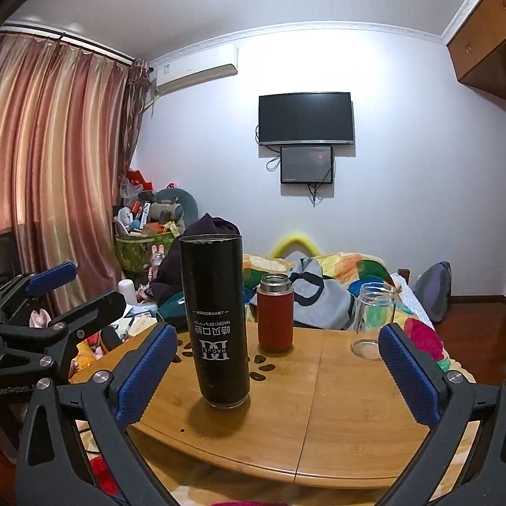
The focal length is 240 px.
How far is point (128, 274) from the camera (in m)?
1.844
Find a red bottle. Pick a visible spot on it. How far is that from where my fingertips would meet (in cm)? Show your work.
Where the fingertips would meet: at (277, 324), depth ≈ 12.9 cm
Red bottle: at (275, 292), depth ≈ 37.1 cm
Ahead = object depth - fingertip depth = 37.1 - 12.9 = 24.2 cm
Right of the fingertips ≈ -0.1 cm
Down from the fingertips ≈ 1.7 cm
Total distance = sqrt(ahead^2 + right^2 + down^2) = sqrt(24.2^2 + (-0.1)^2 + 1.7^2) = 24.3 cm
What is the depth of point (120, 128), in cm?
170.4
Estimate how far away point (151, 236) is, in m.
1.689
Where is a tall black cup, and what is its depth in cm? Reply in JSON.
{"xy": [210, 259], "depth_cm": 20.6}
